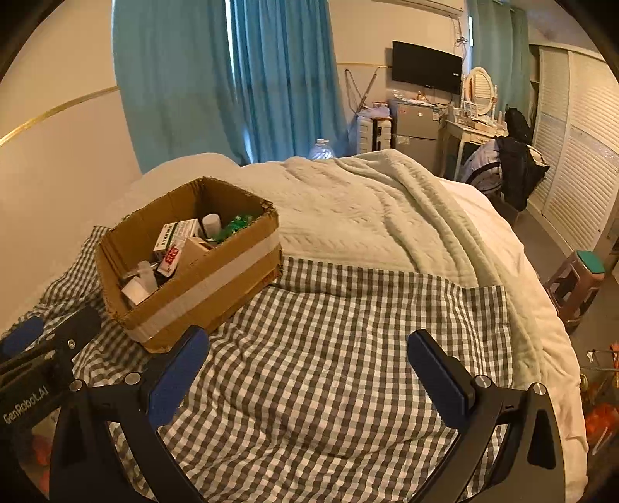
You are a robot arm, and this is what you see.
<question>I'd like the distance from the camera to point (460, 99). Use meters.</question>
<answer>Estimated at 1.564 m.</answer>
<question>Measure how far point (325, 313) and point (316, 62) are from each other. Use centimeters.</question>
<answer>228.9 cm</answer>
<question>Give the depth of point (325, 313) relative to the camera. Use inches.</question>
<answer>Looks like 15.3 in.</answer>
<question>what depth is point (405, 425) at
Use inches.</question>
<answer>About 8.8 in.</answer>
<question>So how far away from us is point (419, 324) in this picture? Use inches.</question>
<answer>It's roughly 14.0 in from the lens.</answer>
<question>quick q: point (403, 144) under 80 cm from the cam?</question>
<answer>Nope.</answer>
